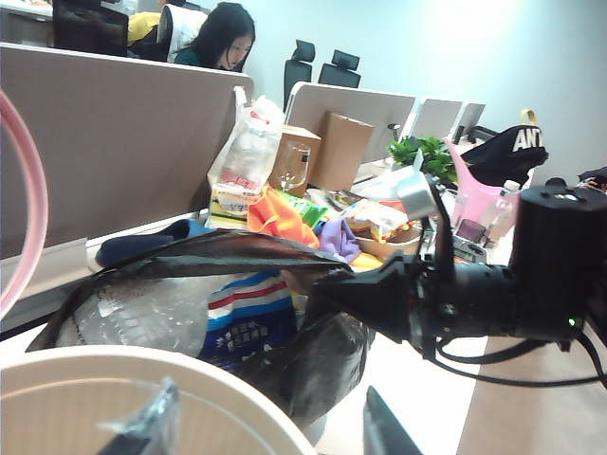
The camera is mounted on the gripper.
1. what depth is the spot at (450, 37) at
14.3 feet
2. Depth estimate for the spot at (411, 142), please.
5.2 feet
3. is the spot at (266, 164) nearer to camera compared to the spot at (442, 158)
Yes
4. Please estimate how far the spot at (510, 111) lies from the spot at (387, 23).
5.1 feet
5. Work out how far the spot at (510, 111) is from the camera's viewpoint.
14.1 feet
